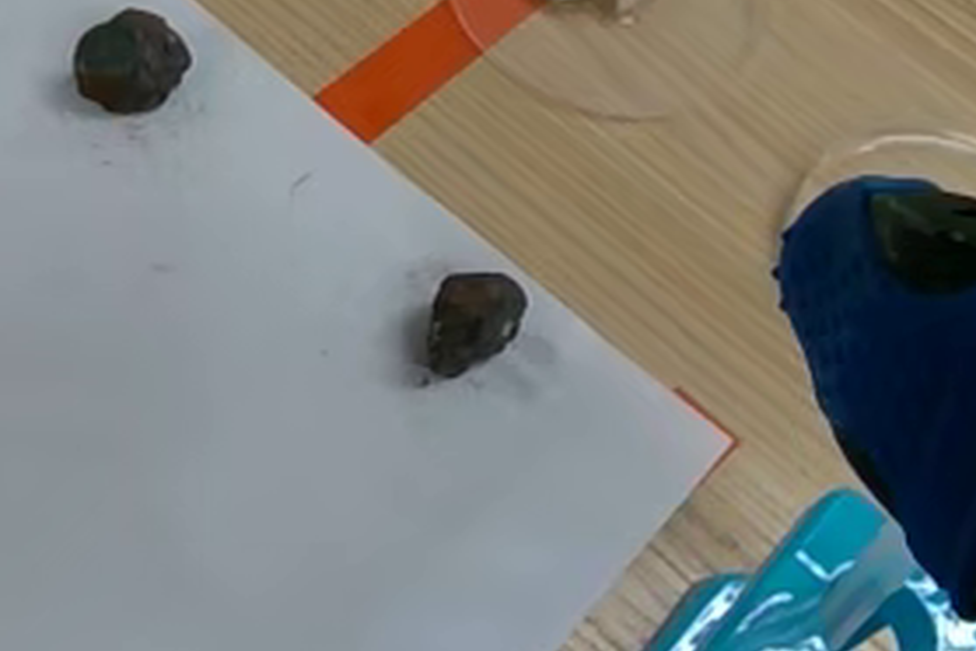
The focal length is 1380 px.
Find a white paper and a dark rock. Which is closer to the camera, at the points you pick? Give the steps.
White paper: pixel (50, 589), depth ≈ 27.9 cm
Dark rock: pixel (127, 64), depth ≈ 33.5 cm
Compare the depths: 27.9 < 33.5
Closer to the camera: white paper
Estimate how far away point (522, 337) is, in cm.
32.6
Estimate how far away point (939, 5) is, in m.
0.41
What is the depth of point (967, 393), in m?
0.09
